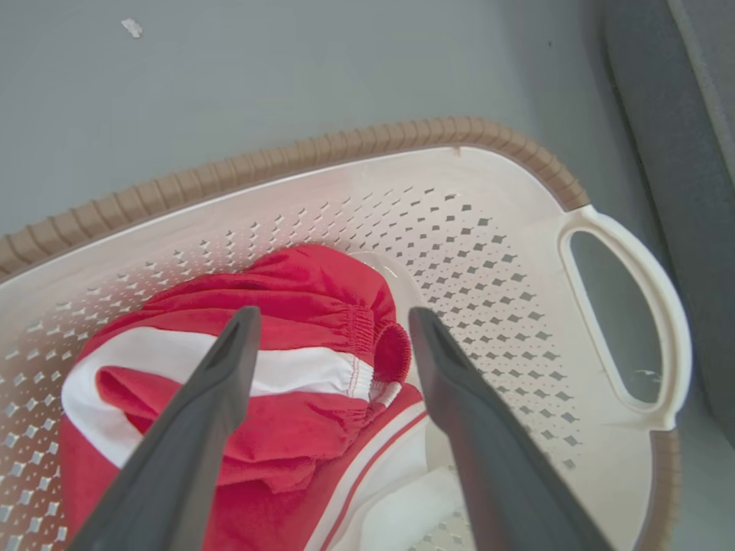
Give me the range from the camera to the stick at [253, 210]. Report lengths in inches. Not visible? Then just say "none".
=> none
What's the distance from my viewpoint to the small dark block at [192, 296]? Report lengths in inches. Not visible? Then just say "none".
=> none
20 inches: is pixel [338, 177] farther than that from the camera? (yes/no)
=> no
